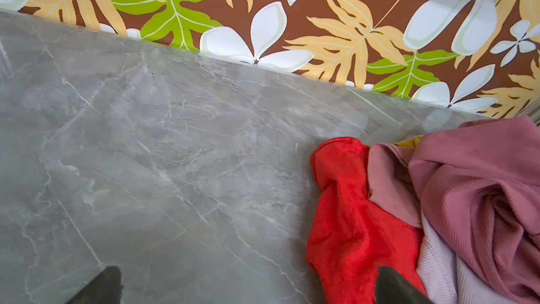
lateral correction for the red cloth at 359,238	right
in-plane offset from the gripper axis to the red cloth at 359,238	right 4.1 in, down 3.7 in
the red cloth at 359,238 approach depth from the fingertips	4.2 in
